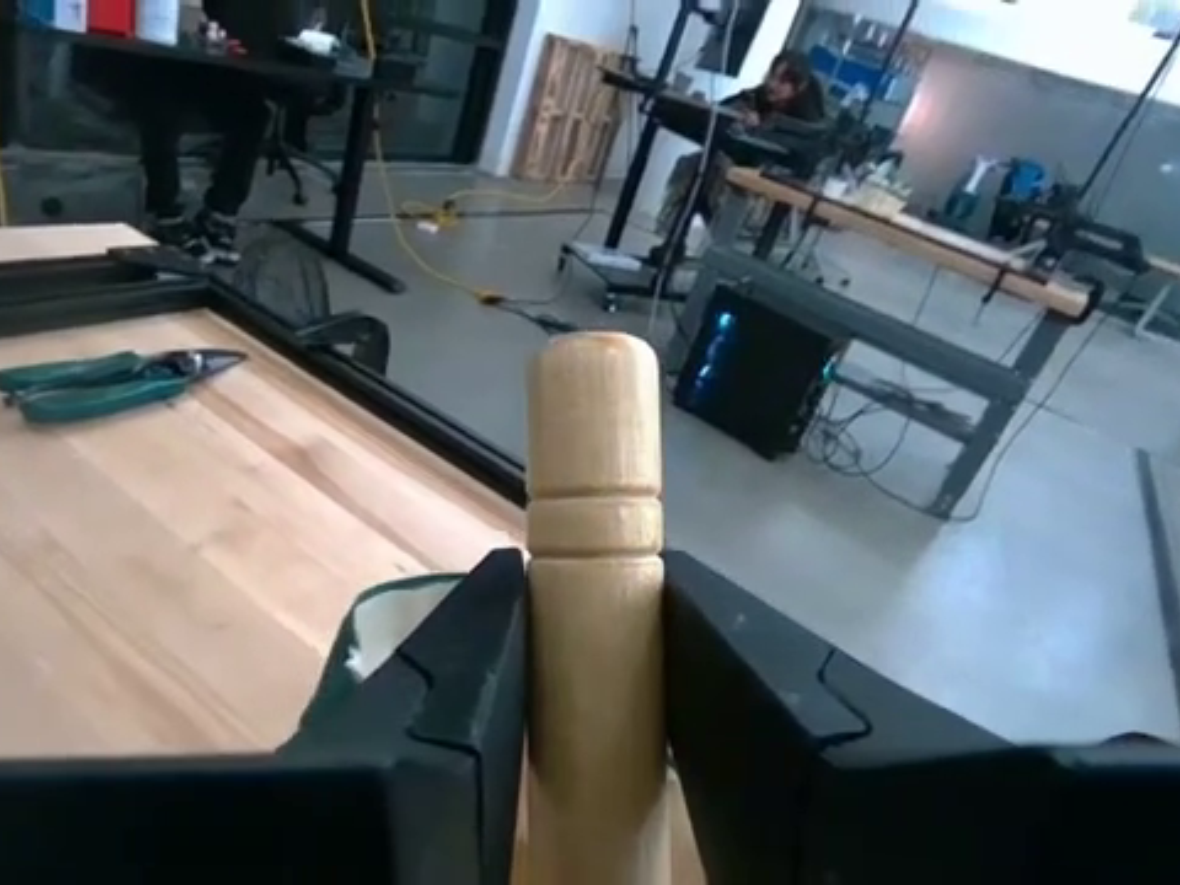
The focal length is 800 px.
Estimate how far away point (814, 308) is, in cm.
292.6
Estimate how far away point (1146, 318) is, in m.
5.093
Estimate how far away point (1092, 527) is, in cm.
327.9
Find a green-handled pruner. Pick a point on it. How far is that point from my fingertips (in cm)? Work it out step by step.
Where the fingertips would meet: at (603, 578), depth ≈ 10.9 cm
Green-handled pruner: at (62, 392), depth ≈ 46.3 cm
Ahead = object depth − fingertip depth = 46.3 − 10.9 = 35.4 cm
Right of the fingertips ≈ -28.1 cm
Down from the fingertips ≈ -4.8 cm
Total distance = √(ahead² + right² + down²) = √(35.4² + (-28.1)² + (-4.8)²) = 45.5 cm
